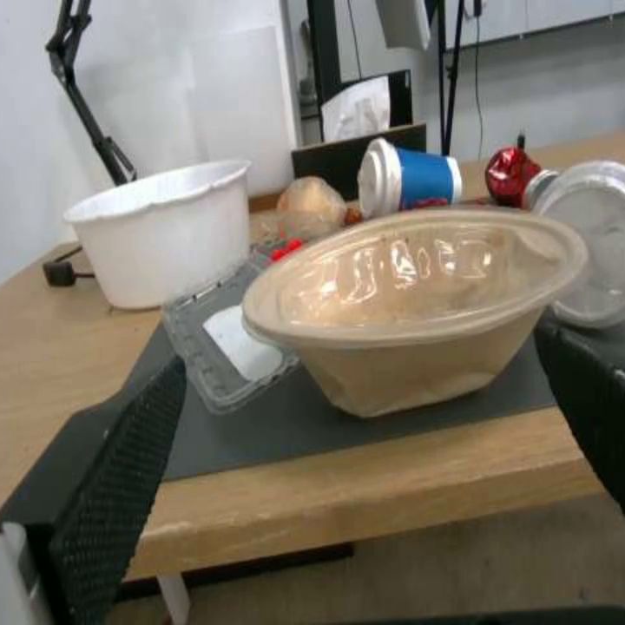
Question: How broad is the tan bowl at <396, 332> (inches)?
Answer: 6.4 inches.

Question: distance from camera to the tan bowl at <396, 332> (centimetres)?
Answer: 19.7 centimetres.

